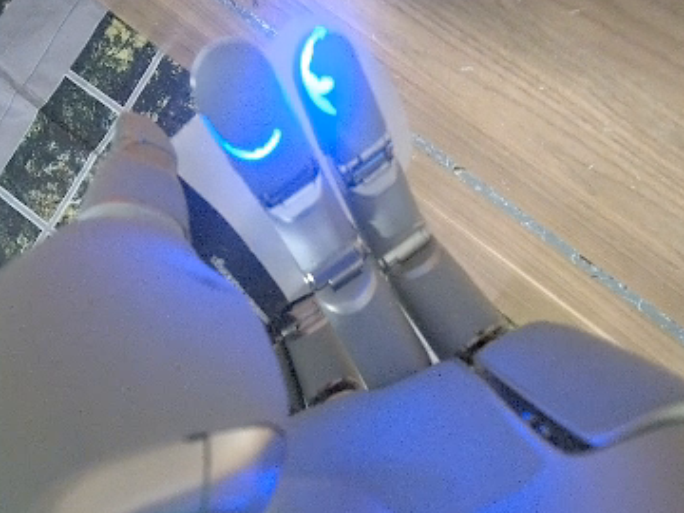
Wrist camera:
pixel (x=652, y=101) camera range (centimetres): 19.1
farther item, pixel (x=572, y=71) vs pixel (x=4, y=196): pixel (x=4, y=196)
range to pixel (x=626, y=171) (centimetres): 23.0
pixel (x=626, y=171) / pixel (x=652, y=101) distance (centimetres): 4.7
